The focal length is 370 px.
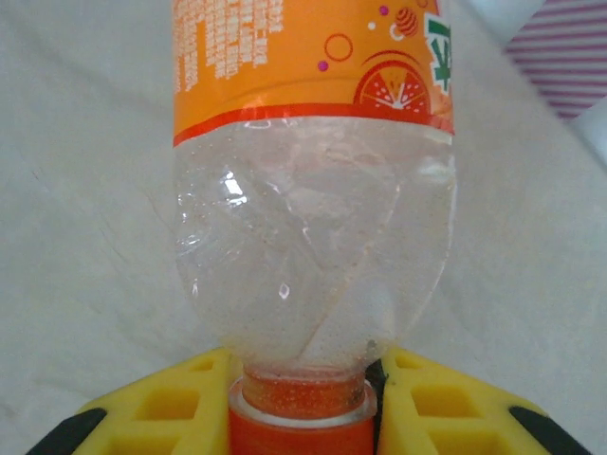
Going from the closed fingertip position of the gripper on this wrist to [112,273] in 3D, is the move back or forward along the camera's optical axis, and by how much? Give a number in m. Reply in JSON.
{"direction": "forward", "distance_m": 0.114}

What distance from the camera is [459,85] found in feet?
0.991

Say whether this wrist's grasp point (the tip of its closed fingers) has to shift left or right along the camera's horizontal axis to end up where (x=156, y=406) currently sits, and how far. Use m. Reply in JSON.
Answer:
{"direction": "left", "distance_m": 0.026}

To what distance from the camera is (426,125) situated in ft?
0.245

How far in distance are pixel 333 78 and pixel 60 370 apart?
20.0 cm

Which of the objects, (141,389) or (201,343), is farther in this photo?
(201,343)

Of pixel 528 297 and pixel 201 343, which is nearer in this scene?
pixel 201 343

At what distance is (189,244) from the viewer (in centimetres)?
7.7

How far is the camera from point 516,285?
0.249 m

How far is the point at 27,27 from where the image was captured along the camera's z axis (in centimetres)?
25.0

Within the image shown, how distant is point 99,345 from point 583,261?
0.320 metres

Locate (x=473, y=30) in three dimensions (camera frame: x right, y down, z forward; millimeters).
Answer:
(156, -177, 329)

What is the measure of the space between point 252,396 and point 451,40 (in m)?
0.348

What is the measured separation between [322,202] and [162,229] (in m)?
0.174

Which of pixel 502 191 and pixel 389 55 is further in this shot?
pixel 502 191

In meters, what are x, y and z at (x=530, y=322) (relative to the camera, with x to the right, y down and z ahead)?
(0.152, 0.062, 0.242)

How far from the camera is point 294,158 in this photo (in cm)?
6.9

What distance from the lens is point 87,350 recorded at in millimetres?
192

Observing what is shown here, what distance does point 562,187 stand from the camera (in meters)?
0.285

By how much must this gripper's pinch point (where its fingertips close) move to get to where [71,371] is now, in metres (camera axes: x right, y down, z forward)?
(-0.117, 0.037, 0.095)

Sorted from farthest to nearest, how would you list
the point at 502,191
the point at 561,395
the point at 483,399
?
the point at 502,191 → the point at 561,395 → the point at 483,399

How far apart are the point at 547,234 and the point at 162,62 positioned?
0.302 meters

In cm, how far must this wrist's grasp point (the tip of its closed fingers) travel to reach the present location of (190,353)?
12.7

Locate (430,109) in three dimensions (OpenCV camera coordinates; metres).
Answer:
(0.026, -0.024, 0.074)

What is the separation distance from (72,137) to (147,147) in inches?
1.77

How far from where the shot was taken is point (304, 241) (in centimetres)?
6.7

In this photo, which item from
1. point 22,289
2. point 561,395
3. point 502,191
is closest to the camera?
point 22,289
